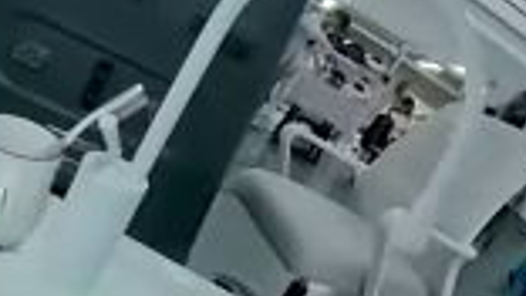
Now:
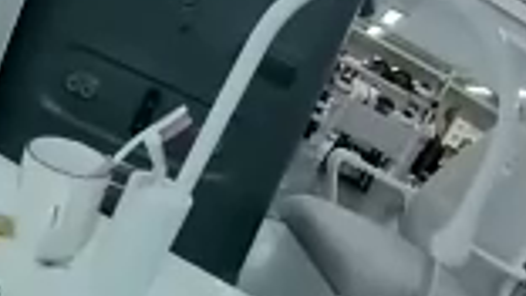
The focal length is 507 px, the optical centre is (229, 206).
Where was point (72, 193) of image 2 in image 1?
[22, 175]
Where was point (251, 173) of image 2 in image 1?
[206, 149]
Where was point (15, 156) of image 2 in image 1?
out of view
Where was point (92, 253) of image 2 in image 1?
[42, 237]
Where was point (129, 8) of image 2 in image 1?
out of view
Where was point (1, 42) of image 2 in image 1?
out of view
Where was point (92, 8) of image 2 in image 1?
out of view
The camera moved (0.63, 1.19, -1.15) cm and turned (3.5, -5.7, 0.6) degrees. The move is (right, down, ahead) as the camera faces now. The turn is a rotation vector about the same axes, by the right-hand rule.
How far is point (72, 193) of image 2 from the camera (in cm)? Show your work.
Match in image 1: (22, 175)
Lens distortion: too large to triangulate
Depth by eye ~ 40.0 cm
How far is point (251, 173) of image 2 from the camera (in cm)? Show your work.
Match in image 1: (206, 149)
Lens distortion: small
Corrected for the turn = (206, 149) rotated by (-3.5, 5.7, -0.6) degrees = (256, 180)
Shift in y = 180 - 173 = 7 px, too small to triangulate
Depth by eye ~ 89.7 cm
